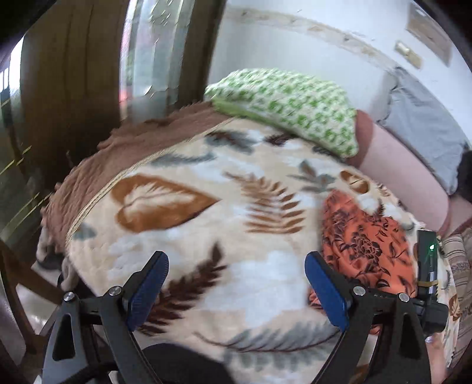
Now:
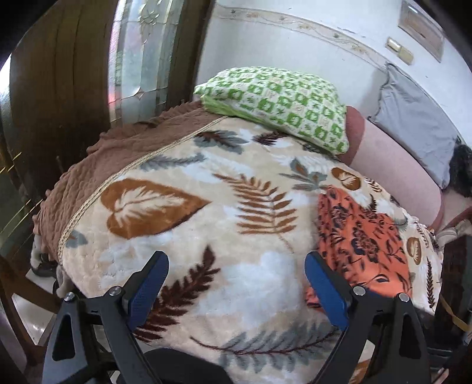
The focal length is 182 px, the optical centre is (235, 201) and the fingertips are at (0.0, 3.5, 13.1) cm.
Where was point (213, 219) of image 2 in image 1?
[222, 217]
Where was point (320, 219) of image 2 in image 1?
[324, 222]
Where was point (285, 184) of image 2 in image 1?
[294, 185]
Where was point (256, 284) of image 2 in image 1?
[261, 282]
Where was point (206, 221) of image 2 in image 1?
[215, 218]
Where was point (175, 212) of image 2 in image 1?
[184, 208]
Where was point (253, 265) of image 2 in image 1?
[259, 263]
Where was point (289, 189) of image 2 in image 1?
[298, 190]
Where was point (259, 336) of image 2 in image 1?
[263, 334]
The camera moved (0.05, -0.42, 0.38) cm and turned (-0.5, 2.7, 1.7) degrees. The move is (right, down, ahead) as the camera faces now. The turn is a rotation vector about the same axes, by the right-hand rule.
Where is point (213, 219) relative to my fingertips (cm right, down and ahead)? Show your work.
In image 1: (222, 217)
Lens distortion: small
Corrected for the turn = (222, 217) rotated by (0.5, -2.7, -1.7) degrees = (214, 216)
Parallax in y = 216 - 219 = -3 px, too small to triangulate
Estimated depth ≈ 25.6 cm
Right of the camera = (x - centre x) · depth / focal length = (213 - 235) · 25.6 / 182 = -3.1 cm
Down from the camera = (y - centre y) · depth / focal length = (219 - 201) · 25.6 / 182 = 2.5 cm
Offset = (right, down, depth) - fingertips = (-3.1, 2.5, 25.6) - (0.0, 3.5, 13.1) = (-3.1, -1.0, 12.5) cm
If I closed now, would that point be between the fingertips? no
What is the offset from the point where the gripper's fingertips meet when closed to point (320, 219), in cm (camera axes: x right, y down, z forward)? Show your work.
In image 1: (324, 222)
Lens distortion: small
Corrected for the turn = (324, 222) rotated by (0.5, -2.7, -1.7) degrees = (314, 217)
Parallax in x = 314 - 320 = -6 px, too small to triangulate
Estimated depth ≈ 31.2 cm
Right of the camera ≈ 16.0 cm
Down from the camera ≈ 3.3 cm
Offset = (right, down, depth) - fingertips = (16.0, 3.3, 31.2) - (0.0, 3.5, 13.1) = (16.0, -0.2, 18.1) cm
If I closed now, would that point be between the fingertips? no
